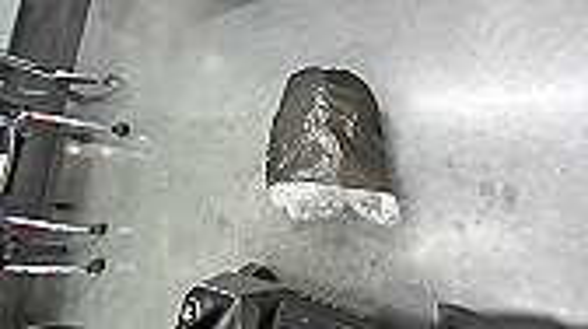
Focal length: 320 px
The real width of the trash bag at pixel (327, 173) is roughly 25.5 centimetres.
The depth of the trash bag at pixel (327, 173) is 65.1 centimetres.
